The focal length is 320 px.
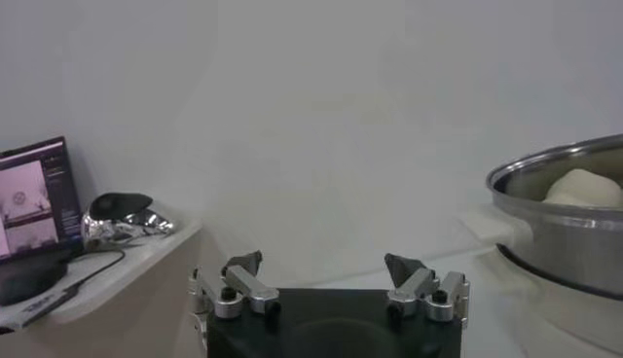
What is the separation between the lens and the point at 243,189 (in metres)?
0.689

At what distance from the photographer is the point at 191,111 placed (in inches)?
26.36

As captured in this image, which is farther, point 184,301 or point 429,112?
point 184,301

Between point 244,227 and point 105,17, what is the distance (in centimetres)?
52.2

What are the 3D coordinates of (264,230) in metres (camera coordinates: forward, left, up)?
(0.701, 0.107, -0.109)

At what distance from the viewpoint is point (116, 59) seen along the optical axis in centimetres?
66.6

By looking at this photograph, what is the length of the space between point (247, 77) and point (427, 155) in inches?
15.61

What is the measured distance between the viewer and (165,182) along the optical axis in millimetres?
701

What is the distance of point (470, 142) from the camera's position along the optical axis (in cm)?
63.4

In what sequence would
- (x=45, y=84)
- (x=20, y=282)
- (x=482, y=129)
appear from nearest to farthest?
(x=20, y=282)
(x=482, y=129)
(x=45, y=84)

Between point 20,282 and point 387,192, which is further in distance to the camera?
point 387,192

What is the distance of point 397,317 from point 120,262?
51.7 centimetres

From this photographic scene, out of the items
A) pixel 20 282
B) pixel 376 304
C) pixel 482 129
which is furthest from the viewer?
pixel 482 129

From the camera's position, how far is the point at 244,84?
0.651m

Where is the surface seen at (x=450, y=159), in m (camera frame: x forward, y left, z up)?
(0.642, -0.276, 0.043)

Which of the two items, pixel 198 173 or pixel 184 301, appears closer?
pixel 198 173

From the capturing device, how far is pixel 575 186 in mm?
383

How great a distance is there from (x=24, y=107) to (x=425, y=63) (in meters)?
0.862

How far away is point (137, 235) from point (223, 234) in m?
0.169

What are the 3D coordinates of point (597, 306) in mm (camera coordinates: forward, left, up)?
(258, -231, -103)

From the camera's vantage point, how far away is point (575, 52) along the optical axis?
59.0cm

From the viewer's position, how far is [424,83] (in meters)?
0.622

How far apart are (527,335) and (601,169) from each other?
0.771 feet
